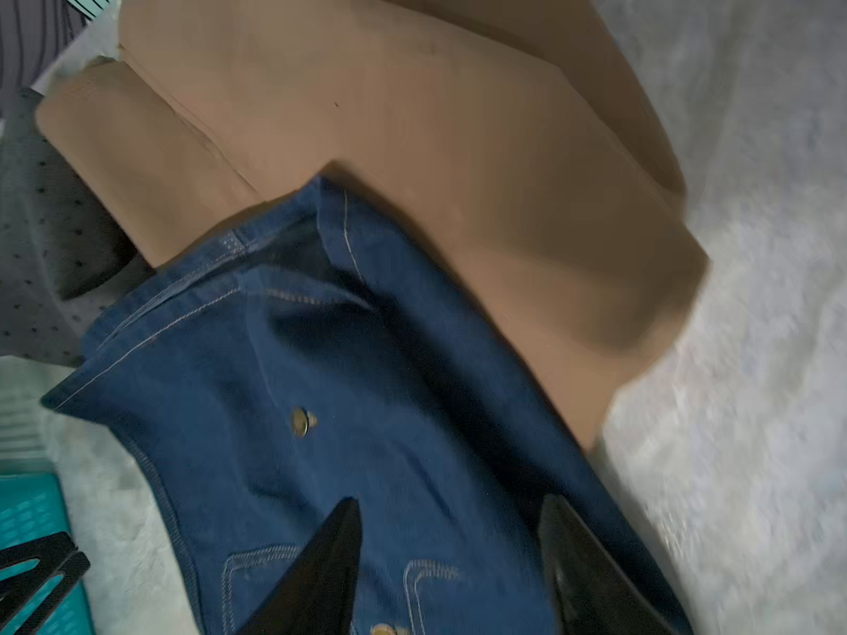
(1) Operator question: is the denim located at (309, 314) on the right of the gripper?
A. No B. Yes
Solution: A
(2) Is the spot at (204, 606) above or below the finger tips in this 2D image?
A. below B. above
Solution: A
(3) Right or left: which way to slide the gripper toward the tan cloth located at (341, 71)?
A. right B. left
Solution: B
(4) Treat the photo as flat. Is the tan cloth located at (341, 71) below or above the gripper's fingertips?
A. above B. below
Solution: A
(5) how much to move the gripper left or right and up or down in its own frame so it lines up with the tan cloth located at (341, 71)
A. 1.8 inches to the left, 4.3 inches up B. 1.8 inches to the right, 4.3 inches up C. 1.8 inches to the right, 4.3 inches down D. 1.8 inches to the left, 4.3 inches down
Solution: A
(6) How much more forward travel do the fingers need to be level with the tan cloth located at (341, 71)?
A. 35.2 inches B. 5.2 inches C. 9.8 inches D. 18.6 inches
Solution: B
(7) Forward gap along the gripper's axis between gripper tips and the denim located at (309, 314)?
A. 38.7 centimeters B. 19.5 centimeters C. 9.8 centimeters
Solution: C
